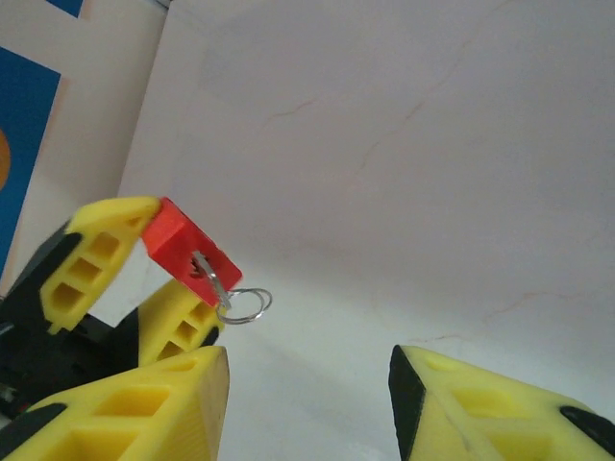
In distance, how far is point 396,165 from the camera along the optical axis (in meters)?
0.30

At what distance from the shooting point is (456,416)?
61mm

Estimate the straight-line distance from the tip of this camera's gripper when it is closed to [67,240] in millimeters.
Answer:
111

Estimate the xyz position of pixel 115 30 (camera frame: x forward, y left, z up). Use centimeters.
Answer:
(71.6, 36.3, 38.4)

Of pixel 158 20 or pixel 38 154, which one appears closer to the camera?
pixel 38 154

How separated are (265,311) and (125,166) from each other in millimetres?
497

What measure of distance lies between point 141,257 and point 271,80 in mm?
332

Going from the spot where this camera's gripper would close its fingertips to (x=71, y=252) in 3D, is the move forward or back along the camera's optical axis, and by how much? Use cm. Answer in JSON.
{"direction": "forward", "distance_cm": 5.3}

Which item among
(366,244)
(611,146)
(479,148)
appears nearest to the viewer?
(611,146)

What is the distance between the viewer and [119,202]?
0.17 m

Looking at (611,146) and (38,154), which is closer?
(611,146)

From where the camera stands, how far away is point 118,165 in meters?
0.74

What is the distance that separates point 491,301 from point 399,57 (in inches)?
8.61

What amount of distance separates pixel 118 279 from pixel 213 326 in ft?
1.67

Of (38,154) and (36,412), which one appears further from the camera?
(38,154)

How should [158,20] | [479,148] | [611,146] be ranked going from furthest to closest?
[158,20] → [479,148] → [611,146]

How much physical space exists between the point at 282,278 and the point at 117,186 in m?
0.53

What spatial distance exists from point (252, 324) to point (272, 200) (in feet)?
0.42

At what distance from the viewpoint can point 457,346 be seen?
0.24 metres

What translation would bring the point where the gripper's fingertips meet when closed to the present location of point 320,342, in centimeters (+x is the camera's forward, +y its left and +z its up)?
(22.4, -1.1, -6.1)

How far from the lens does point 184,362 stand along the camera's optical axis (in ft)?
0.27

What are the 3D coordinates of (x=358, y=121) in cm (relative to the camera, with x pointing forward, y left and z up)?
(34.3, -4.8, 9.9)

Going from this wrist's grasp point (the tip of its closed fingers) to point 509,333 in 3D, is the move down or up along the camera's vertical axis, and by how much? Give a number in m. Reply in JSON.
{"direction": "down", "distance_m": 0.029}

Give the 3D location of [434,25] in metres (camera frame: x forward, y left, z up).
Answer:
(0.309, -0.107, 0.170)

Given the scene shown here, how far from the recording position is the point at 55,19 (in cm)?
64.9

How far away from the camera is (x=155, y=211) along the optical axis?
0.17m

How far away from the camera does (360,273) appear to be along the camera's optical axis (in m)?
0.31
